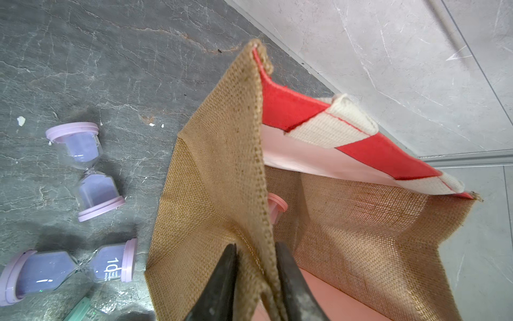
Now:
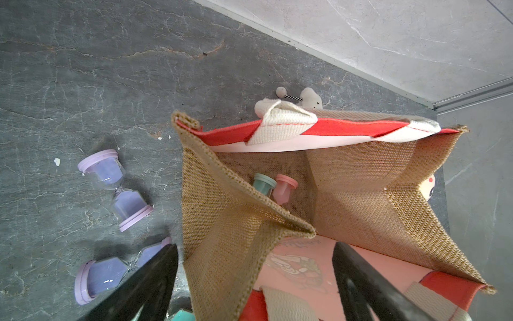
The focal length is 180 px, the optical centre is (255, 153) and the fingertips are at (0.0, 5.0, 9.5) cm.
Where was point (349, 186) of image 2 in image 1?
[349, 224]
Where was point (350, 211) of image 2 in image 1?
[344, 251]
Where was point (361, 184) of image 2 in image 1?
[363, 226]
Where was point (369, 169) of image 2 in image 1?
[372, 212]
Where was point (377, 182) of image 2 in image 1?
[383, 228]
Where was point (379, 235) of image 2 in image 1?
[372, 286]
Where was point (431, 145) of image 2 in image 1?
[445, 205]
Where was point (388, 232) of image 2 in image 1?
[384, 285]
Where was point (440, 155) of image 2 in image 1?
[455, 218]
